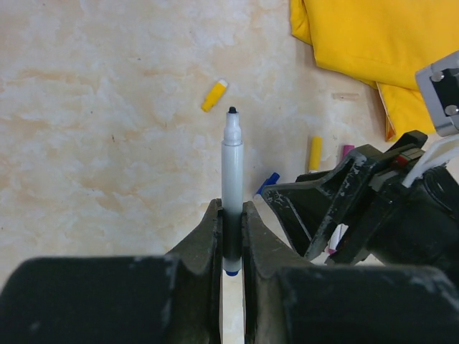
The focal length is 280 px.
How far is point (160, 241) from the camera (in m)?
0.29
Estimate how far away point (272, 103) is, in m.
0.34
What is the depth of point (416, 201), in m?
0.17
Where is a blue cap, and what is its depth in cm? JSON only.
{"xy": [273, 177], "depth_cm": 32.1}
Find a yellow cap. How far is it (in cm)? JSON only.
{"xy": [217, 91], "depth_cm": 31.1}
